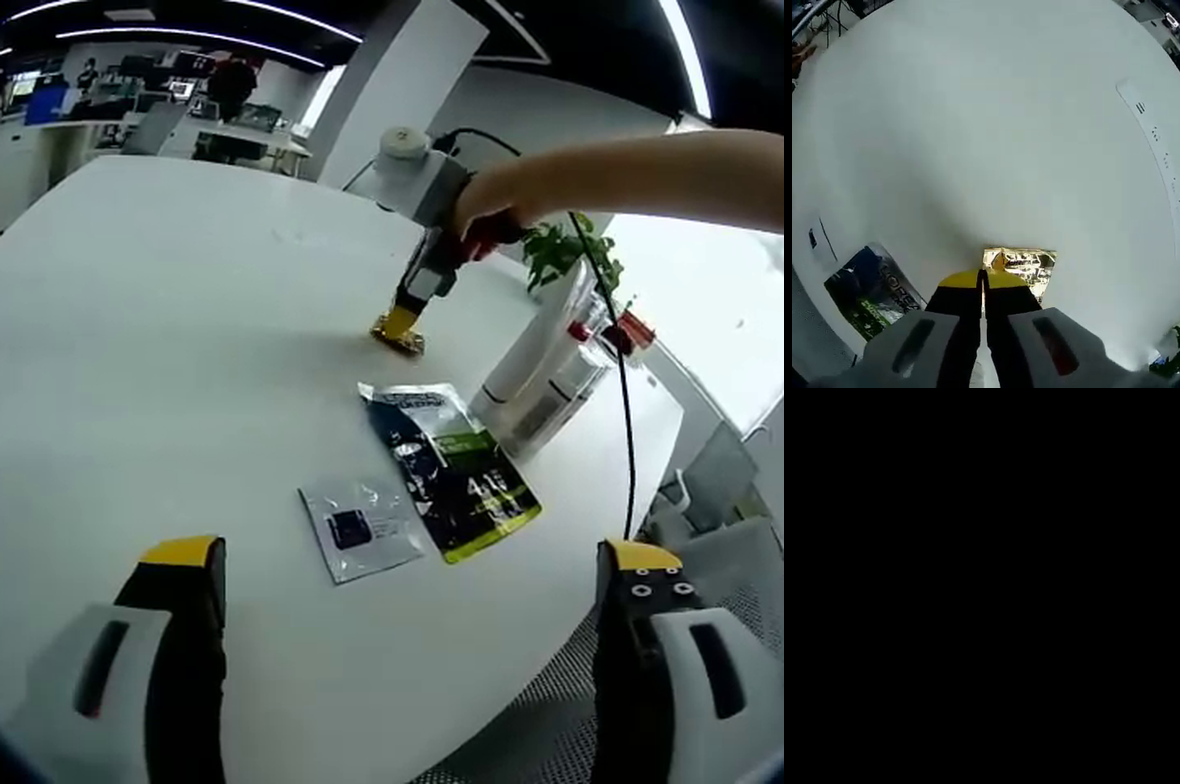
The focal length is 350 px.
the spot at pixel [472, 391] depth estimate (millimeters)	382
Euclidean distance the spot at pixel [472, 391] to the small gold foil sachet seen at [410, 343] (millimeters)	88
closer one (the dark green packet seen at [453, 469], the spot at pixel [201, 275])	dark green packet seen at [453, 469]
camera range to the spot at pixel [421, 684] (millimeters)	133
the red cap seen at [578, 331] depth value (millimeters)	297
the white round table seen at [151, 327] camera depth (millimeters)	230
